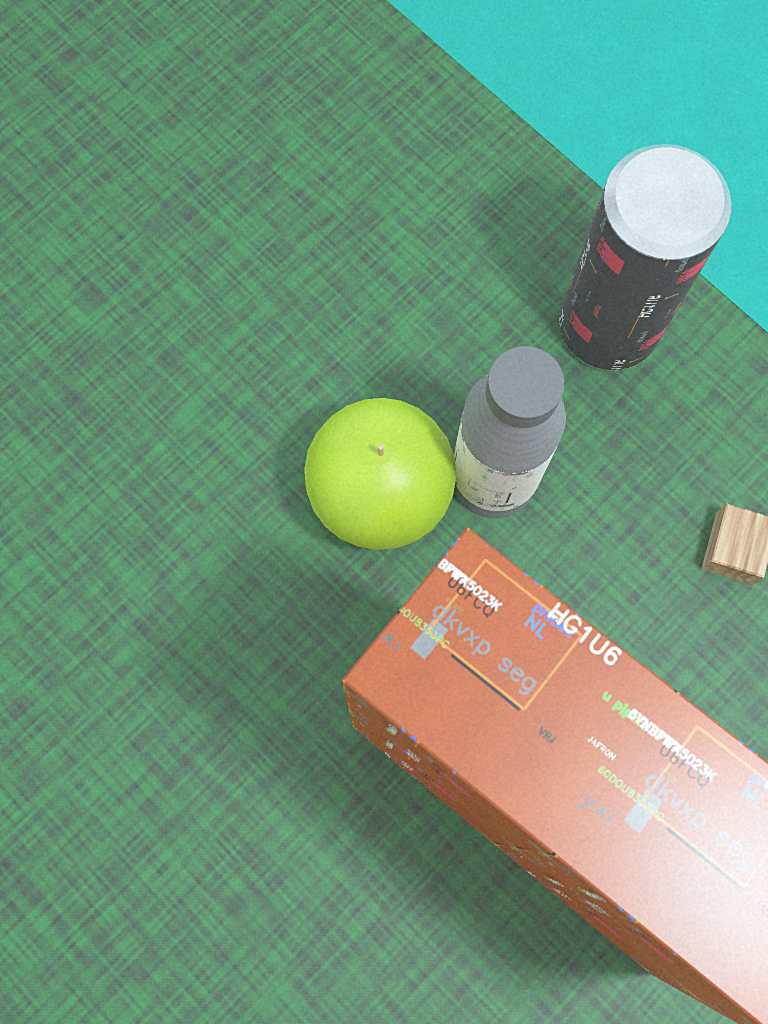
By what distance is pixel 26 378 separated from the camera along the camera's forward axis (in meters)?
0.61

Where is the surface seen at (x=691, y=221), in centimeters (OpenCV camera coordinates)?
(12.6, -11.9, 48.9)

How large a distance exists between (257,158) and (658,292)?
0.804ft

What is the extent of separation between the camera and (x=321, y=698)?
0.57m

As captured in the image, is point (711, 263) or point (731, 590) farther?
point (711, 263)

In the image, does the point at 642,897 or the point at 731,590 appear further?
the point at 731,590

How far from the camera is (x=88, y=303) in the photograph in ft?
2.04

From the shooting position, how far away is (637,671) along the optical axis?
1.236ft

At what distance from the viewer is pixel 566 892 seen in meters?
0.47

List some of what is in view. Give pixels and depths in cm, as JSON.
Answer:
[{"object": "bottle", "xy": [509, 432], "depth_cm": 48.7}, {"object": "box", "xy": [579, 770], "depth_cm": 36.9}]

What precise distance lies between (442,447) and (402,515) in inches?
1.48

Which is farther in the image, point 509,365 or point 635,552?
point 635,552

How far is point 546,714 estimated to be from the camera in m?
0.37

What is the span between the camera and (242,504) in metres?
0.60

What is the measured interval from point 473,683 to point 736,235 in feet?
4.02

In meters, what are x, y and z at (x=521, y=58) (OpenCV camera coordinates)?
(0.176, -0.580, 1.523)

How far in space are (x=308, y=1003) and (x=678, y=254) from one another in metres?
0.37

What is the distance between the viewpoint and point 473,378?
61.4cm
